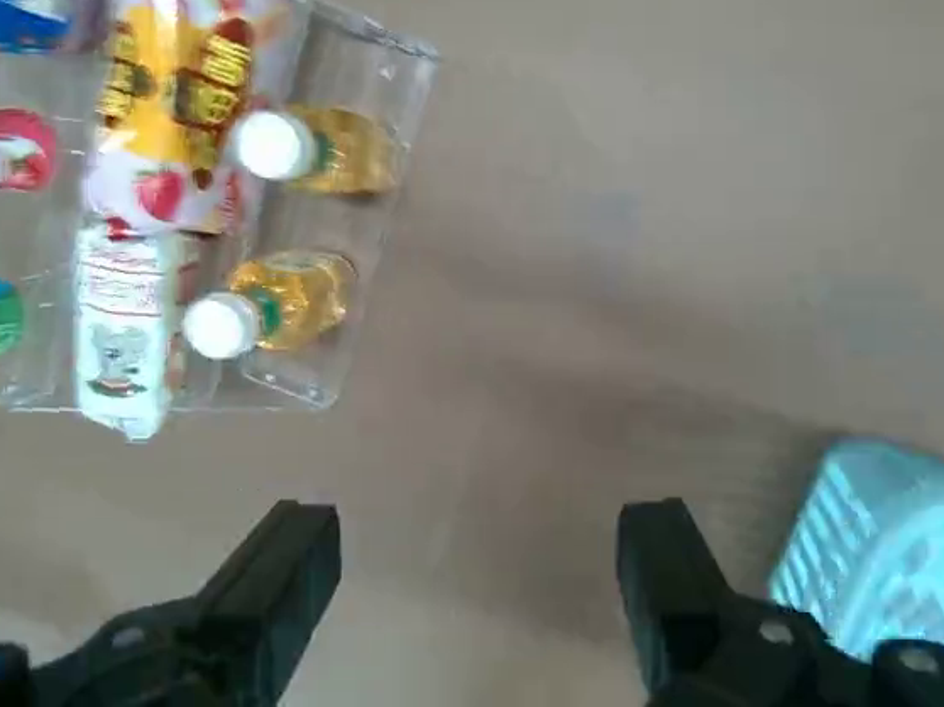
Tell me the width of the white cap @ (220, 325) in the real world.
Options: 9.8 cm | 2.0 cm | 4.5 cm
4.5 cm
